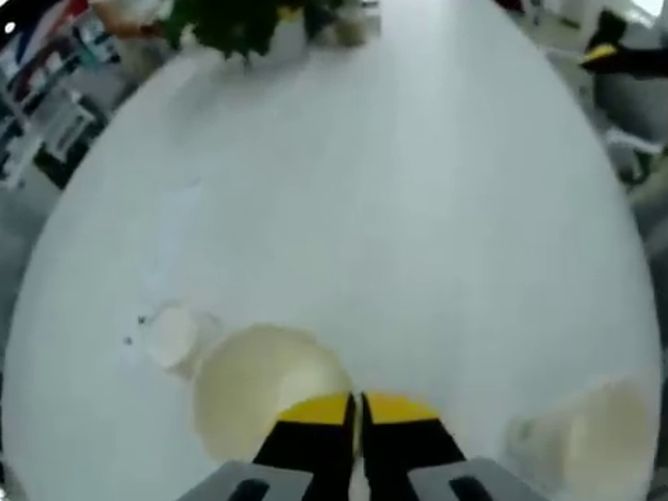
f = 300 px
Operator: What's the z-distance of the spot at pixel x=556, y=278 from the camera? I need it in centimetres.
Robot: 22.8 cm
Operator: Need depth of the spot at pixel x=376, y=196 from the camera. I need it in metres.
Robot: 0.313 m
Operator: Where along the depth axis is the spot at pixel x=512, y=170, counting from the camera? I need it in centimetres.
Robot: 29.6 cm
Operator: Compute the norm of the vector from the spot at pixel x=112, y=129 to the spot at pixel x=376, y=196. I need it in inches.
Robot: 33.2 in
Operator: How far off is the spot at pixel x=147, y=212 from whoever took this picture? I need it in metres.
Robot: 0.392 m
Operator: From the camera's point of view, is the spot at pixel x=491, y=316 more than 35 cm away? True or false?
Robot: false
